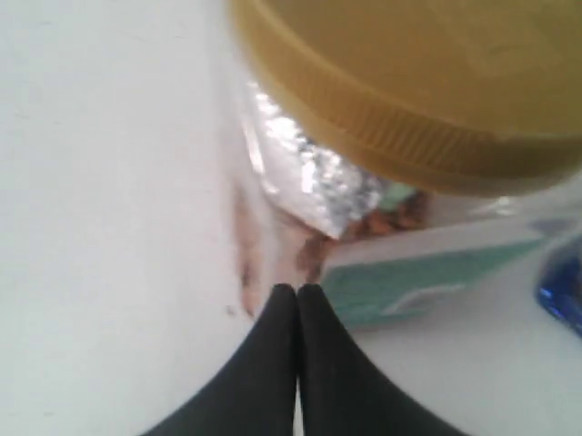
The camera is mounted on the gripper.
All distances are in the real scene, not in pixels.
| the point at (103, 326)–the point at (272, 351) distance | 15.0 centimeters |
| distance from the point at (85, 284) to the point at (140, 291) | 2.5 centimeters |
| the point at (95, 132) farther than the point at (103, 326) by | 4.5 centimeters |
| which nearer the point at (272, 351) or the point at (140, 291) | the point at (272, 351) |
